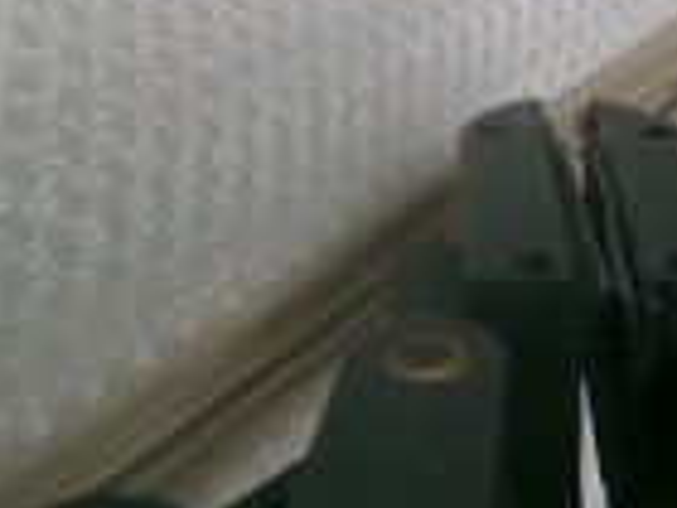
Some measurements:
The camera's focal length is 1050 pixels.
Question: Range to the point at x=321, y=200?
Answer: 110mm.

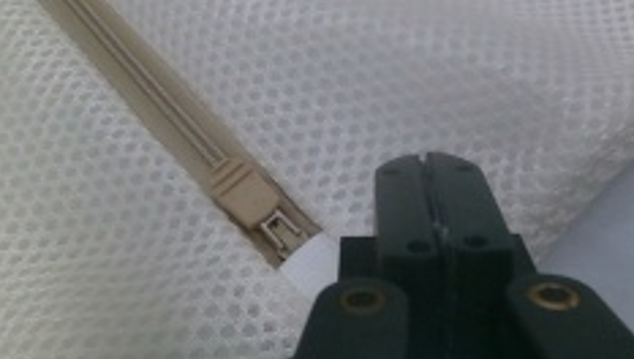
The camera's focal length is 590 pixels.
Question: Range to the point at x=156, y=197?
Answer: 119mm.

